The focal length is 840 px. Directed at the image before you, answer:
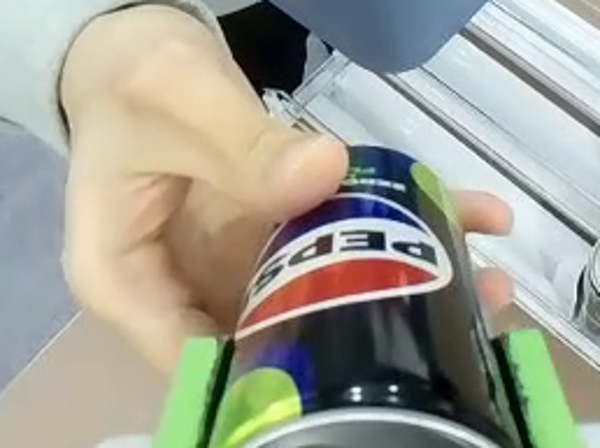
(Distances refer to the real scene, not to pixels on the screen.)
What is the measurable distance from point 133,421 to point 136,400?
0.052ft

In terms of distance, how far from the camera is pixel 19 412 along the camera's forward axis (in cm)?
62.7

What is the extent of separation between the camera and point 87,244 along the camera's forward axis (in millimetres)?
248

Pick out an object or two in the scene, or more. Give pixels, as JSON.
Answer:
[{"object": "black Pepsi can", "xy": [366, 365]}]

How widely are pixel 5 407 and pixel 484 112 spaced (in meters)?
0.442

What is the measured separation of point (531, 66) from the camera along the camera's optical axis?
2.061 ft

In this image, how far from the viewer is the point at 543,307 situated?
1.858ft

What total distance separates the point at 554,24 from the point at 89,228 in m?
0.497

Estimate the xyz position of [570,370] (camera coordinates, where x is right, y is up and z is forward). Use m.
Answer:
(0.186, -0.105, 0.557)

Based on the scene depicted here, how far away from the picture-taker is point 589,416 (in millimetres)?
544

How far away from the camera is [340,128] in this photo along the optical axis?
64.2 cm

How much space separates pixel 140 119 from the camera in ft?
0.777

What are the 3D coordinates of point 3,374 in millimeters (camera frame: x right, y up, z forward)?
(-596, -314, 1603)

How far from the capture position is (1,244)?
1.702 metres

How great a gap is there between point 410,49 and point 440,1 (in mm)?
29
